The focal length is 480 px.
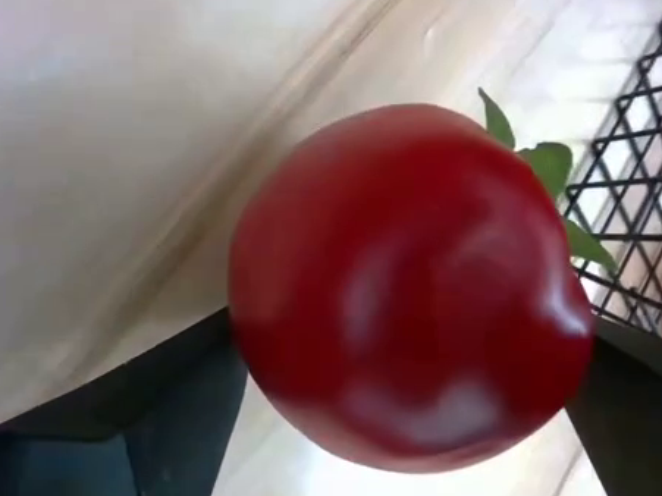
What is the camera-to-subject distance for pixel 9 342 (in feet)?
0.308

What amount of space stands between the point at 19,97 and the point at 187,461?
0.231 ft

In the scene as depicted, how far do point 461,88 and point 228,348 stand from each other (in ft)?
0.354

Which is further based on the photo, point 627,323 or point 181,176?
point 627,323

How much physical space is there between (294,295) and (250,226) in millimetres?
18

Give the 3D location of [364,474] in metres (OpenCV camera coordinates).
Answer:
(0.011, 0.071, 0.149)

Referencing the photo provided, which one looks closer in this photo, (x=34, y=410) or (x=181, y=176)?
(x=34, y=410)

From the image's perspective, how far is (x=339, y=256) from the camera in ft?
0.227

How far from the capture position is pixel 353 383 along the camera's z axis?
0.071 m

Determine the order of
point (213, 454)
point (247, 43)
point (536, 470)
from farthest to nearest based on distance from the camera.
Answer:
point (536, 470)
point (247, 43)
point (213, 454)

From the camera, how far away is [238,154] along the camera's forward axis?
0.370ft

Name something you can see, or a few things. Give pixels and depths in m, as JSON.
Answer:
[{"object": "red apple", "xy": [413, 286], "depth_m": 0.068}]

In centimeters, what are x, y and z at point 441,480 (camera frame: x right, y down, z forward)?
(4.0, 8.4, 16.9)

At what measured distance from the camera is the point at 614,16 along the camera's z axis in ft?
0.623

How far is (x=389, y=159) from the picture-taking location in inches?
2.81

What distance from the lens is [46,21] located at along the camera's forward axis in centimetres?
9.0

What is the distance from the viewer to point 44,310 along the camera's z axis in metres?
0.096

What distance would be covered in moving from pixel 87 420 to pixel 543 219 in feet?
0.223
